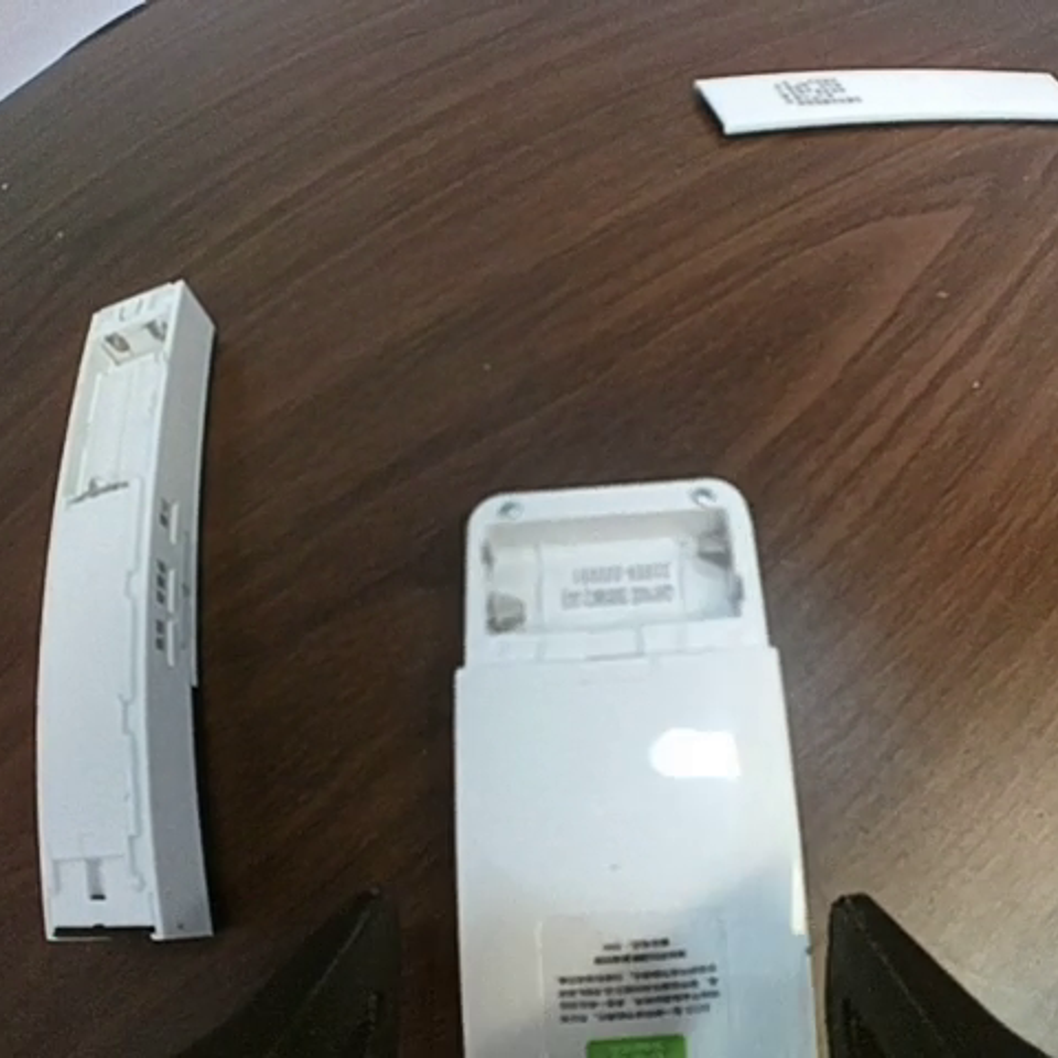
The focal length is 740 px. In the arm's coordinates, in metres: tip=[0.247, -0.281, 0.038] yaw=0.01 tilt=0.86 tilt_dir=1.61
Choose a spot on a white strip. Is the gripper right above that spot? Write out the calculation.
White strip: at (823, 98)
Going straight down, the gripper lands at: (618, 929)
Gap right in the image ≈ 0.066 m
Gap up in the image ≈ 0.225 m
Image right, in the arm's axes = (cos(yaw), sin(yaw)) = (cos(0.01), sin(0.01)) = (1.000, 0.010)
Image up, in the arm's axes = (-sin(yaw), cos(yaw)) = (-0.010, 1.000)
Move = gap right × image right + gap up × image up = 0.066 × (1.000, 0.010) + 0.225 × (-0.010, 1.000) = (0.064, 0.226) m
Target = tip + move = (0.247, -0.281) + (0.064, 0.226) = (0.311, -0.055) m
Length of the move = √(0.064² + 0.226²) = 0.235 m
Lined up (within 0.02 m)? 0.235 ≥ 0.02, so no
